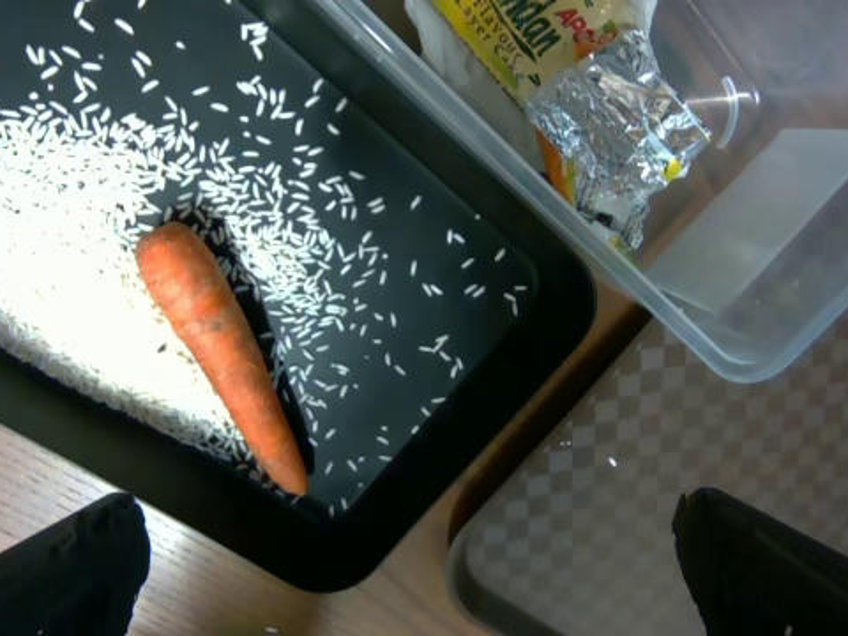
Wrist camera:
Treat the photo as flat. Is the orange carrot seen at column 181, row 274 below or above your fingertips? above
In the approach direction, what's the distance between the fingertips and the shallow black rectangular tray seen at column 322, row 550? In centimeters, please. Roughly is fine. 13 cm
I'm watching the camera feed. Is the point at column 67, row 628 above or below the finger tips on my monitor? below
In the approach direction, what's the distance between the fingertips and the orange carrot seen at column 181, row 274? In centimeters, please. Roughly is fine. 13 cm
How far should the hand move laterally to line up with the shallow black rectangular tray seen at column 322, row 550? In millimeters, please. left 41 mm
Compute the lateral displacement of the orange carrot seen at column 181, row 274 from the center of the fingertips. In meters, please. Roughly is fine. left 0.09 m
